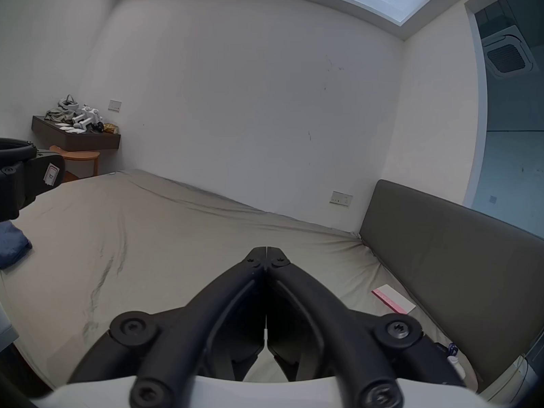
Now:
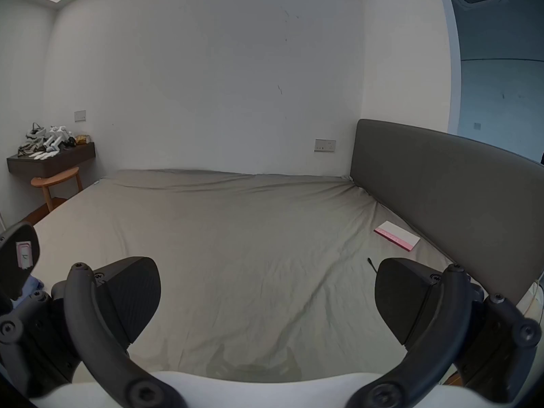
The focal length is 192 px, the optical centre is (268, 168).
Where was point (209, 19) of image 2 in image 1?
[258, 52]
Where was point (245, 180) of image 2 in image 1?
[256, 215]
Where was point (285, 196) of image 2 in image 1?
[291, 240]
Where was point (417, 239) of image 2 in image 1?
[413, 306]
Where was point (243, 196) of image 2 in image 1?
[250, 229]
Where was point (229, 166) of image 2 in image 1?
[244, 198]
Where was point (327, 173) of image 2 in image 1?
[337, 226]
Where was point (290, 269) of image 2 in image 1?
hidden
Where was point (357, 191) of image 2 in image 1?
[363, 250]
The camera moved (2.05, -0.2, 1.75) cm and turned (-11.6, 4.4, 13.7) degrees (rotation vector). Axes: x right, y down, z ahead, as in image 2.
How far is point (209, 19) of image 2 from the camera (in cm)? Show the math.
Same point in image 1: (258, 52)
Lens distortion: too large to triangulate
Estimated depth ≈ 110.3 cm
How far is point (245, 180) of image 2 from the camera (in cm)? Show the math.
Same point in image 1: (256, 215)
Lens distortion: small
With the camera's turn undone = (256, 215) rotated by (11.6, -4.4, -13.7) degrees = (248, 179)
Disparity in x = 248 − 245 = 3 px, too small to triangulate
Estimated depth ≈ 132.7 cm
